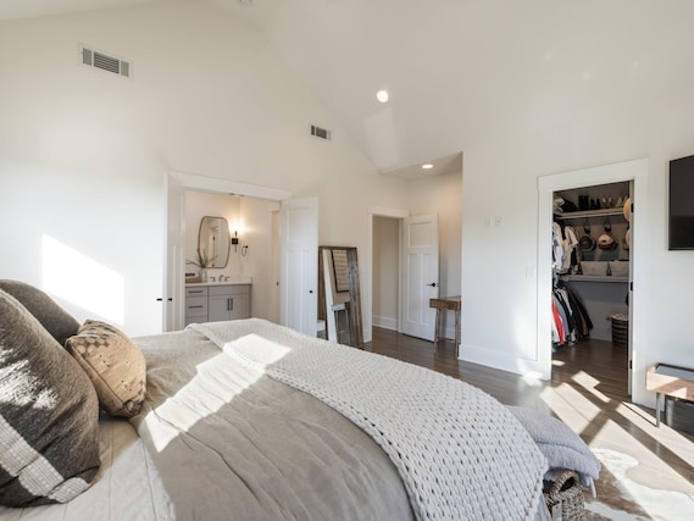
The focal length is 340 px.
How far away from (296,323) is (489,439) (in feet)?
11.5

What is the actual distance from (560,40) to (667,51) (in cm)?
78

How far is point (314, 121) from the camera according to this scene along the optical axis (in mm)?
4757

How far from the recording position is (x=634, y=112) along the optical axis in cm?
297

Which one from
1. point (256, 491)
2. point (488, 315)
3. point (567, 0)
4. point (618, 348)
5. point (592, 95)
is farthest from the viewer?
point (618, 348)

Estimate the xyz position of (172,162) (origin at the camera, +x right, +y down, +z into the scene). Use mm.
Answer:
(-1787, -1002, 3561)

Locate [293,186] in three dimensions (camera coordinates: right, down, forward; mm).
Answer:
(-707, -988, 4547)

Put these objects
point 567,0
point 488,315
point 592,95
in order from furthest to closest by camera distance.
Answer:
1. point 488,315
2. point 592,95
3. point 567,0

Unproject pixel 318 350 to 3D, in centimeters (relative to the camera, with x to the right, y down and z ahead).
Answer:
(-14, 45, 169)

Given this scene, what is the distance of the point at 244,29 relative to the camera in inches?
160

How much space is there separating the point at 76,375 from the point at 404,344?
4.55 metres

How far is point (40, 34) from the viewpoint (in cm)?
289

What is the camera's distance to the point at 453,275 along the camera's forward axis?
5.39m

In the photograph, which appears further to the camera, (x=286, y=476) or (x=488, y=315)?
(x=488, y=315)

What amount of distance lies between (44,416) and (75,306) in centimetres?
282

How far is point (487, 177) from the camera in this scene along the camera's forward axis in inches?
161

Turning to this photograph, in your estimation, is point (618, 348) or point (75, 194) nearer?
point (75, 194)

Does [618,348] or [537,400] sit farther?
[618,348]

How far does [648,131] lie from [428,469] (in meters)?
3.57

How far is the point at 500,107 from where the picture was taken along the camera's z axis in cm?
366

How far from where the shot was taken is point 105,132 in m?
3.18

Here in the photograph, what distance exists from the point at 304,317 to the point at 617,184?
16.8 ft

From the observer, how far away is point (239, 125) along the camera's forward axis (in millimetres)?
4062
